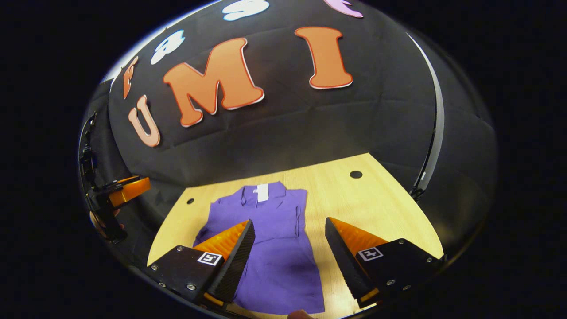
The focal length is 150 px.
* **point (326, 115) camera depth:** 49 cm
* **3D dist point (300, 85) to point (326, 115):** 16 cm
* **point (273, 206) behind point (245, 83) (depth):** 11 cm
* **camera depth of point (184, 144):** 53 cm
